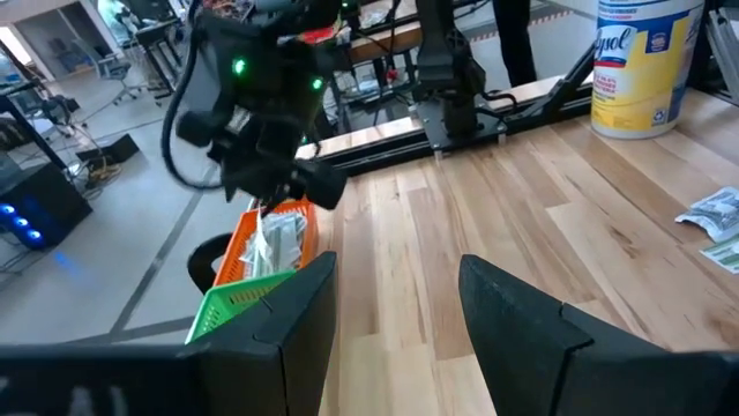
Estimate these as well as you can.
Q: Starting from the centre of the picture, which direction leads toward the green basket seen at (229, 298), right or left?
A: Left
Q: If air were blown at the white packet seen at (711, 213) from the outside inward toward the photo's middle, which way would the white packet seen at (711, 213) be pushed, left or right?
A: Left
